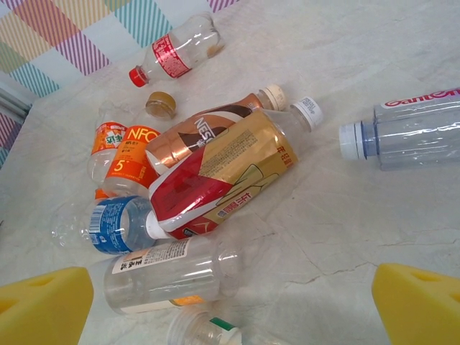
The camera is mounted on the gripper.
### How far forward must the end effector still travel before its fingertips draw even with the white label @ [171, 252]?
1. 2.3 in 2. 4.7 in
2

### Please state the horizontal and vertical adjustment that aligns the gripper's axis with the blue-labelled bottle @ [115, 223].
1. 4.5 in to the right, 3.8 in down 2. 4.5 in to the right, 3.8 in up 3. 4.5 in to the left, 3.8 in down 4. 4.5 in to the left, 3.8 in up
3

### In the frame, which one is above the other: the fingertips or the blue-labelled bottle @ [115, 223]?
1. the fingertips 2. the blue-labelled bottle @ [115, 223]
2

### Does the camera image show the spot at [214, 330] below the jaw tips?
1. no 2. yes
2

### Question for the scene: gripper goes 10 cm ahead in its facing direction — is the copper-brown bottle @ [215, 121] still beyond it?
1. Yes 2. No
1

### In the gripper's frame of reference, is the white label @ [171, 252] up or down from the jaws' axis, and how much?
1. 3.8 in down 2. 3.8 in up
1

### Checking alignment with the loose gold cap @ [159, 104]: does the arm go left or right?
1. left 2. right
1

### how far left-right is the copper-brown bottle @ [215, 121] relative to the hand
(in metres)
0.014 m to the left.

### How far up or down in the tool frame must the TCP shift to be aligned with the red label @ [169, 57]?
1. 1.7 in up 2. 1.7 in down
1

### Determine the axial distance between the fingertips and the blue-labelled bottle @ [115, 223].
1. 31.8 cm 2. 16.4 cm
2

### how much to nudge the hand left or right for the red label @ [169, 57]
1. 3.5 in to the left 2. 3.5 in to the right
1

